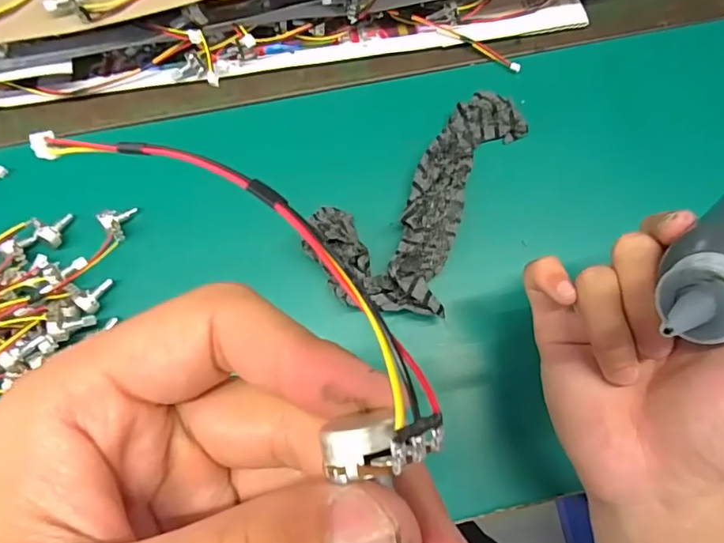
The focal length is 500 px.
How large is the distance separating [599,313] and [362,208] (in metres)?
0.249

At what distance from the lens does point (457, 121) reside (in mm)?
341

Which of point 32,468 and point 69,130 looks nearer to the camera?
point 32,468

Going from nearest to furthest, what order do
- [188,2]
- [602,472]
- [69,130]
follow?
[602,472], [188,2], [69,130]

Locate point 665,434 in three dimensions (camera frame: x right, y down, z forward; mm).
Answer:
(123, 66, 198)

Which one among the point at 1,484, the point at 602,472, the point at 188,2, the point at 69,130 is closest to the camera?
the point at 1,484

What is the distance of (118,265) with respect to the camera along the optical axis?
0.339 meters

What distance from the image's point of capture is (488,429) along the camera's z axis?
0.360 m

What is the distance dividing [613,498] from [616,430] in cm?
3.1

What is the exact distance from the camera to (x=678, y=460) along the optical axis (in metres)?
0.197

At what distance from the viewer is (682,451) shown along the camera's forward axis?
19.5 centimetres

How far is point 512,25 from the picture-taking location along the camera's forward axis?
0.374 meters

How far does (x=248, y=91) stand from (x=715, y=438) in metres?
0.345

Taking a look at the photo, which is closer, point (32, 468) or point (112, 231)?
point (32, 468)

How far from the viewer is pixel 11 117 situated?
0.366m

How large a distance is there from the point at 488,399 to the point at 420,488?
0.288 m

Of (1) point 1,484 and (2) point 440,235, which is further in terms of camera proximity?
(2) point 440,235

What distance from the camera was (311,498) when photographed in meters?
0.083

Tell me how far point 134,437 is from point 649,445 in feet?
0.642

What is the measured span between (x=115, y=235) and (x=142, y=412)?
25.9 cm

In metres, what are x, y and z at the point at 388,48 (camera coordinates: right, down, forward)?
(0.020, -0.169, 0.375)

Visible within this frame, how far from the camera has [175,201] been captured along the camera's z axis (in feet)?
1.187

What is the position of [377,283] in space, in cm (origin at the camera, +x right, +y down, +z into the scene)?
(1.0, 0.7, 30.7)
